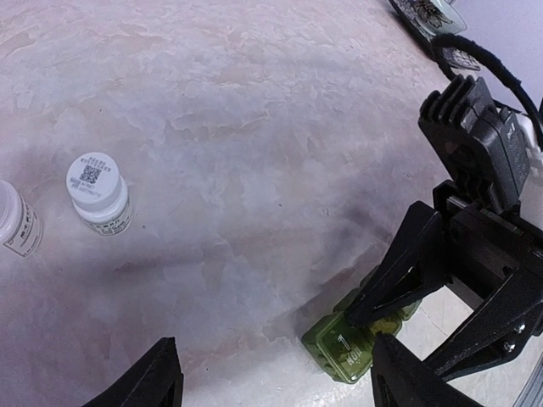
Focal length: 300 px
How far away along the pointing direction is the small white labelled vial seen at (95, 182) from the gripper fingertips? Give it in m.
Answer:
It's 0.045 m.
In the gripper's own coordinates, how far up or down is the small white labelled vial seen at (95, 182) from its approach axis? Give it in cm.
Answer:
Go 4.5 cm up.
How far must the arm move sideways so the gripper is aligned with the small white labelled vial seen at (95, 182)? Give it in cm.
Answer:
From here, 7.8 cm to the left.
